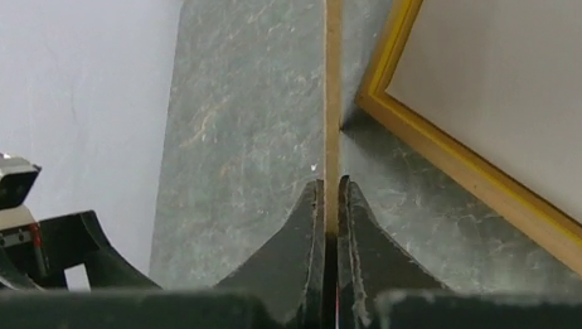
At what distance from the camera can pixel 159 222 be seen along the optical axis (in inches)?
38.76

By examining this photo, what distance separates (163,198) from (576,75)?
77.3cm

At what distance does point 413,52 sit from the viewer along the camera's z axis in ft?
1.509

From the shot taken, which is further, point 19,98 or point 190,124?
point 19,98

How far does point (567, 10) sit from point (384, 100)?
175mm

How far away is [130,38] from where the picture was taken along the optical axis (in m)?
1.046

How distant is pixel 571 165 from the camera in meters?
0.330

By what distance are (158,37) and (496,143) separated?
2.741ft

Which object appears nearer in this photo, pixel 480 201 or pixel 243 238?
pixel 480 201

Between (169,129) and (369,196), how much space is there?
1.878 ft

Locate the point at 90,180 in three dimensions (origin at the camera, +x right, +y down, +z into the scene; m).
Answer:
(-0.362, 0.028, 1.030)

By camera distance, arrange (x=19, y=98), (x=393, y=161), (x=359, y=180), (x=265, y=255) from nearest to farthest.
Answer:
1. (x=265, y=255)
2. (x=393, y=161)
3. (x=359, y=180)
4. (x=19, y=98)

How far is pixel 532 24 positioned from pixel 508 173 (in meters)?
0.106

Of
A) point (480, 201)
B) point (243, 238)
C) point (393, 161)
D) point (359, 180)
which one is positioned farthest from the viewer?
point (243, 238)

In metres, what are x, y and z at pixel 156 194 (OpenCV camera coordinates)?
(-0.250, 0.055, 1.063)

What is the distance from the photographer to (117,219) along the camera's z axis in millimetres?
1060

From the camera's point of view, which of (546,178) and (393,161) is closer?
(546,178)

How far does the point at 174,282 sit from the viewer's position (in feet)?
2.925

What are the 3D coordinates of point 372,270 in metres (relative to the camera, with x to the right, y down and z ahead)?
(0.013, 0.016, 0.085)

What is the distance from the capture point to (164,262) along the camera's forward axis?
3.079 ft

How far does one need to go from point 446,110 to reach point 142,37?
0.780 meters

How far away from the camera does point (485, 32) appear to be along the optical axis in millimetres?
396

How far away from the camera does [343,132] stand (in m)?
0.543
